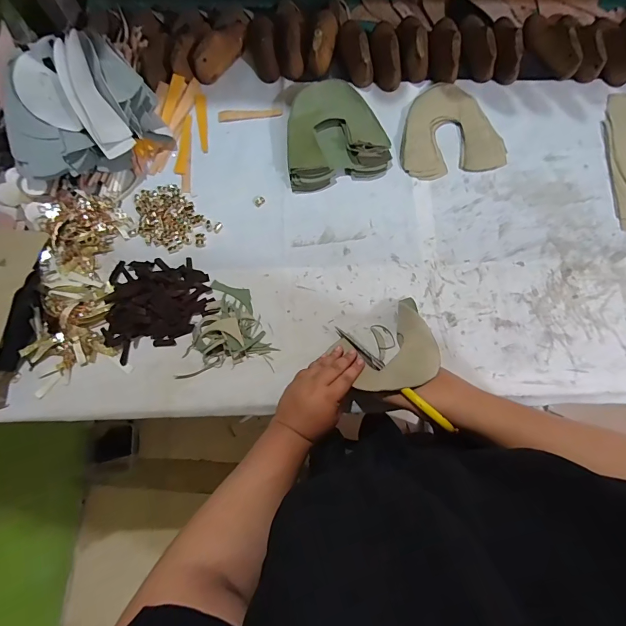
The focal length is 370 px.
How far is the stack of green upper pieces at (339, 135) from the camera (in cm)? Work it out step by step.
Edges: (328, 79), (327, 186)
Real size ≈ 18.3 cm
Apparent size = sqrt((328 - 327)^2 + (186 - 79)^2) = 107 px
Depth = focal length * real size / apparent size = 370 * 18.3 / 107 = 63.3 cm
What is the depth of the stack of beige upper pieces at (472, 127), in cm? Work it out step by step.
Edges: (400, 150), (506, 150)
Real size ≈ 18.5 cm
Apparent size = 506 - 400 = 106 px
Depth = focal length * real size / apparent size = 370 * 18.5 / 106 = 64.6 cm
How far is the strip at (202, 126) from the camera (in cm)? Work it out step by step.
Edges: (200, 93), (203, 152)
Real size ≈ 10.6 cm
Apparent size = sqrt((203 - 200)^2 + (152 - 93)^2) = 59 px
Depth = focal length * real size / apparent size = 370 * 10.6 / 59 = 66.5 cm
